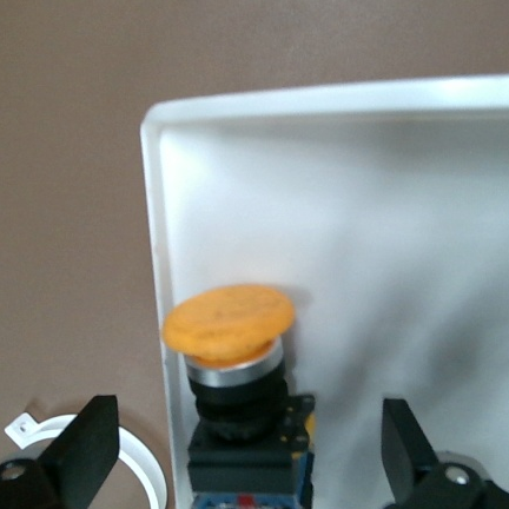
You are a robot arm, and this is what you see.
[INFO] the orange-yellow cap length: 4.1 centimeters.
[INFO] depth to the orange-yellow cap: 13.3 centimeters.
